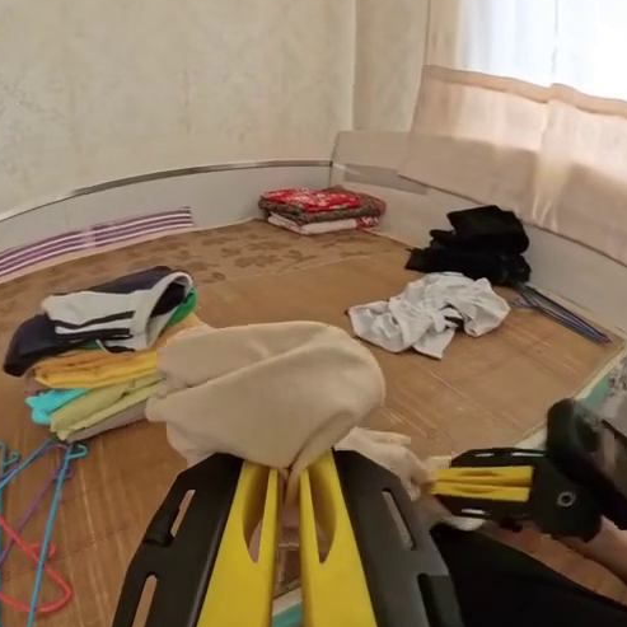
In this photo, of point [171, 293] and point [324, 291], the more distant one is point [324, 291].
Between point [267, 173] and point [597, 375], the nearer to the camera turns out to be point [597, 375].
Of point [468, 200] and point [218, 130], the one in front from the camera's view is point [468, 200].
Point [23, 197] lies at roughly 1.5 metres from the camera.
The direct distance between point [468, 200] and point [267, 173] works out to 1.1 metres.
